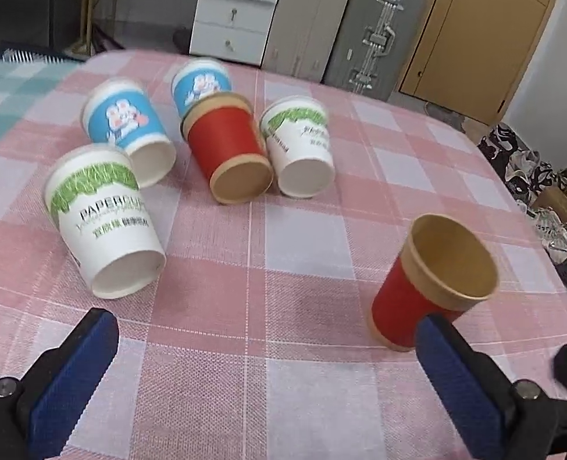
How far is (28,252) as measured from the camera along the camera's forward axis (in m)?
0.22

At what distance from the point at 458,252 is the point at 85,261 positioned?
0.25 metres

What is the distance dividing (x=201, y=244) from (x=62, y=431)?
0.691 ft

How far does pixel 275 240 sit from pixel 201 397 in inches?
5.79

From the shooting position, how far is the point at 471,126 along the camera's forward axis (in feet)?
7.14

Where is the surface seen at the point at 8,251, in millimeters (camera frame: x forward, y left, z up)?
(212, 207, -20)

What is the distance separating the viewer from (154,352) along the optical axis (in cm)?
20.3

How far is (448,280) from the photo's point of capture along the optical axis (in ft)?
0.81

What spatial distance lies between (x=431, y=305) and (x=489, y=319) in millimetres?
150

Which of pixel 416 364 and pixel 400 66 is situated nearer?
pixel 416 364

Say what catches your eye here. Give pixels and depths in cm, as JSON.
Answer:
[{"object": "blue rabbit cup", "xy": [129, 130], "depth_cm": 26.3}, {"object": "red paper cup", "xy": [437, 283], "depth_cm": 19.1}, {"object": "white green-leaf cup", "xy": [104, 222], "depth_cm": 19.1}]

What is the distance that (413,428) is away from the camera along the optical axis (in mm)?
207

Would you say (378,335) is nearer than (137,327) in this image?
No

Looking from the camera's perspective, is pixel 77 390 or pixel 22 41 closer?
pixel 77 390

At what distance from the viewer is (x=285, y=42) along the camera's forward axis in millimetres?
1479

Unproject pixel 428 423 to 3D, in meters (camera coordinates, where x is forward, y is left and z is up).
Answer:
(0.211, -0.104, -0.138)

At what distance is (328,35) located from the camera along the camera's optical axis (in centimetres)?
145.6

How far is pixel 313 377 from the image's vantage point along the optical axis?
0.22m
